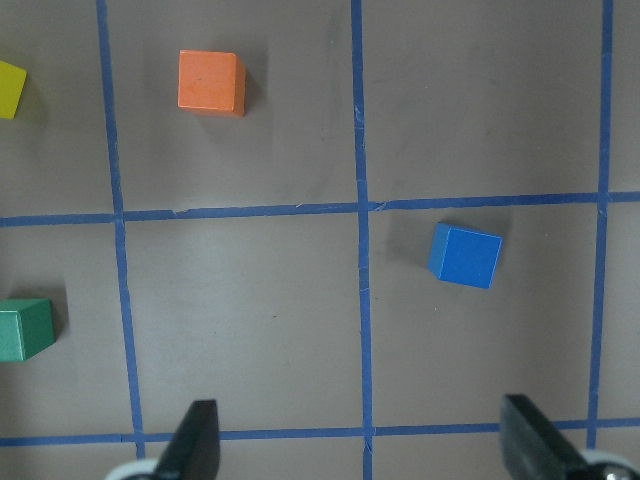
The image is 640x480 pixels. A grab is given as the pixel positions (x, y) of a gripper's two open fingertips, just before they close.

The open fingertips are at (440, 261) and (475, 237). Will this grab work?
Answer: No

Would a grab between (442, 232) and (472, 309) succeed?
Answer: No

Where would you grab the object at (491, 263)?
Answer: [[453, 287], [460, 215]]

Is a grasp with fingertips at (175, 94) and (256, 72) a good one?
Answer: Yes

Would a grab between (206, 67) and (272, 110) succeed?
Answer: No

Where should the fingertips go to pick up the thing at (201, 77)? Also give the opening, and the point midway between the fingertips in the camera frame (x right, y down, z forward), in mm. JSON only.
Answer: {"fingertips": [[214, 41], [221, 134]], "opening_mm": 83, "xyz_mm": [-96, -140, 431]}

